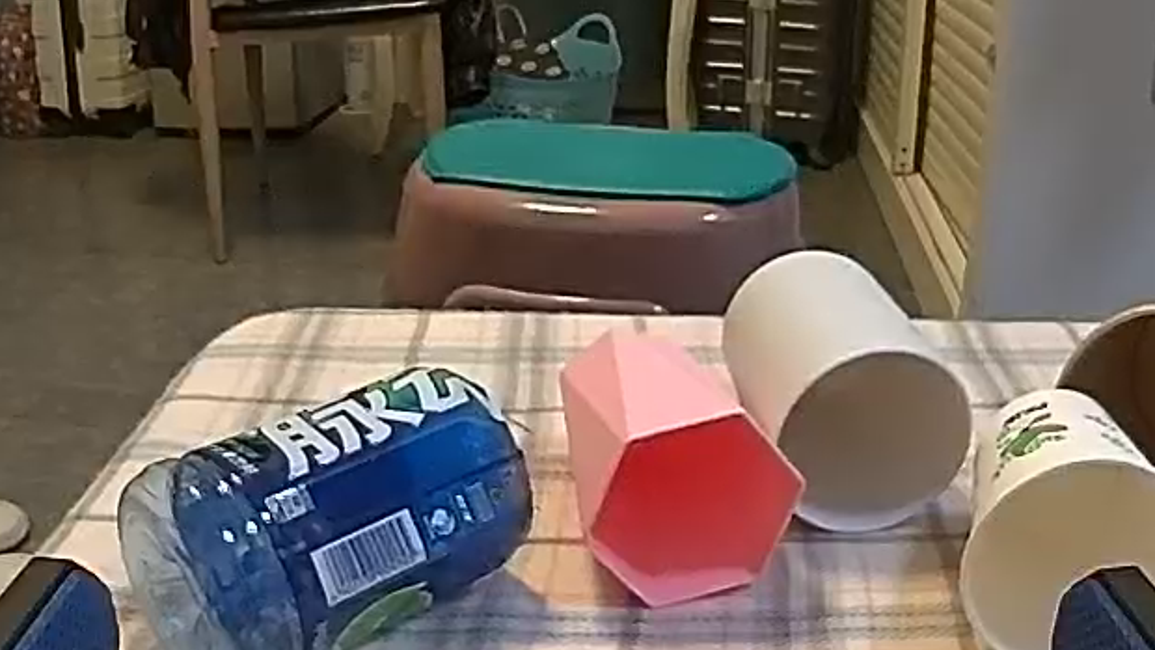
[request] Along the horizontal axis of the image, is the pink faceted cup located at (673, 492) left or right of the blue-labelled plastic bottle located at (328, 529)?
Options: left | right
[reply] right
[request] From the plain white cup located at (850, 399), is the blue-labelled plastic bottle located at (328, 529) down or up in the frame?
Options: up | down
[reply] down
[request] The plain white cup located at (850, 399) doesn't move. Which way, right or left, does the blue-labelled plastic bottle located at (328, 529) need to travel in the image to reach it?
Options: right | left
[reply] right
